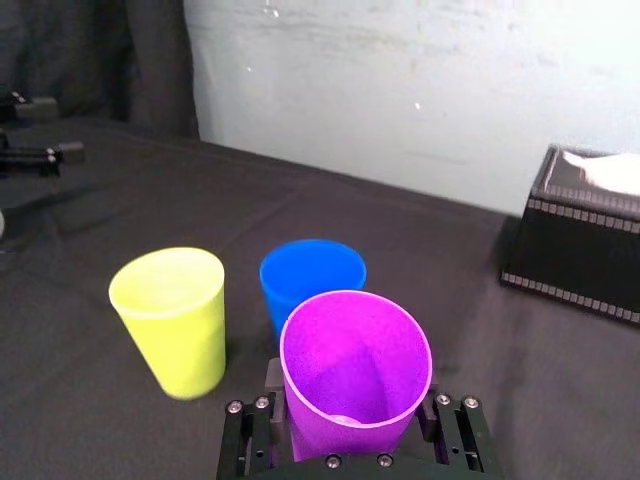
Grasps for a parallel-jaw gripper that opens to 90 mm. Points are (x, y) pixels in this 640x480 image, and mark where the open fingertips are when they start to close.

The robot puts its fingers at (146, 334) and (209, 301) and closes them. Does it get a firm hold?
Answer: No

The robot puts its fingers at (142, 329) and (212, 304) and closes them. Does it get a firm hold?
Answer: No

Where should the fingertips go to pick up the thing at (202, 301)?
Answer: [[103, 338], [245, 296]]

